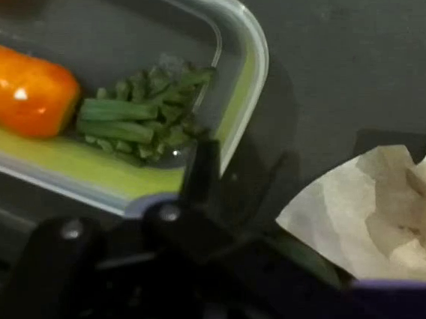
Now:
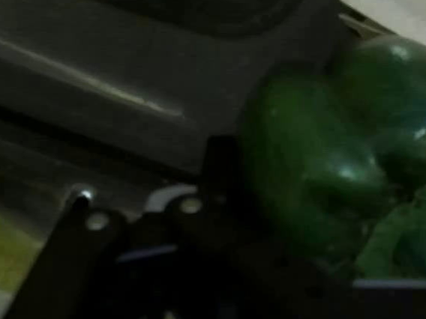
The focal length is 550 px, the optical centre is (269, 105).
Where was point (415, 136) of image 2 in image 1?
hidden
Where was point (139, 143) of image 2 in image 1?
hidden
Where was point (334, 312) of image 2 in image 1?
on the gripper
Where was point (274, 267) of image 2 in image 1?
on the gripper
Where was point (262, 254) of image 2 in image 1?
on the gripper
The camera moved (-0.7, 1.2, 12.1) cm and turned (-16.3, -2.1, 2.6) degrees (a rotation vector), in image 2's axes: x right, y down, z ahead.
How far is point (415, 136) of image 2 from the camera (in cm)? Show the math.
Same point in image 1: hidden, so can't triangulate
Depth ≈ 12.4 cm
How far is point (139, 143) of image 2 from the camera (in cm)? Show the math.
Same point in image 1: hidden, so can't triangulate
Depth ≈ 24.9 cm
